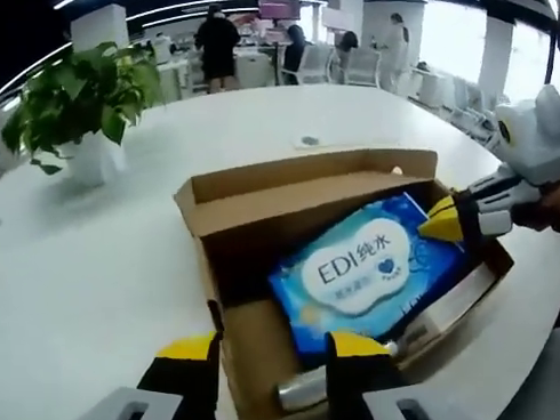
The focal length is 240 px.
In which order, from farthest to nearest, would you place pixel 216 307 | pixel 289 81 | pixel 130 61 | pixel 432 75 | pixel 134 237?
pixel 432 75 > pixel 289 81 > pixel 130 61 > pixel 134 237 > pixel 216 307

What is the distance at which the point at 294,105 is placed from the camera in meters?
0.739

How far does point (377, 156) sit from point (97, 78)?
1.655 feet

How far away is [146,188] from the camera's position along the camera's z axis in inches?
15.78

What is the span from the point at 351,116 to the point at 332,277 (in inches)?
24.17

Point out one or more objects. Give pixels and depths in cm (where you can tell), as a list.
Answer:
- clear bottle (304, 389)
- blue soft wipes pack (368, 272): 19.6 cm
- brown shoe box (241, 373): 17.8 cm
- potted plant (82, 99)

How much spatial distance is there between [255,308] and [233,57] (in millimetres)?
2776

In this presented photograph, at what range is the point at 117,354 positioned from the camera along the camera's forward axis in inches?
7.09

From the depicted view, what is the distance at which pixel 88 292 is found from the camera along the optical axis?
9.15 inches

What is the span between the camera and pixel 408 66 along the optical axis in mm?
3092

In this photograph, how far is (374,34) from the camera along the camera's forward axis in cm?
251.2

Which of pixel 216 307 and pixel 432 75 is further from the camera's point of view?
pixel 432 75

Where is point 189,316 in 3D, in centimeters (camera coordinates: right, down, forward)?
(-9.6, 11.2, 22.5)

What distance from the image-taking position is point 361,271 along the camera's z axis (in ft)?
0.649

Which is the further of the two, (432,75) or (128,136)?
(432,75)

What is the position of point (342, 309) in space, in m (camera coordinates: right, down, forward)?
(0.052, 0.082, 0.184)

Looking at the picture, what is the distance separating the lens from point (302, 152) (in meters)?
0.488

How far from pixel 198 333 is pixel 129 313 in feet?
0.302
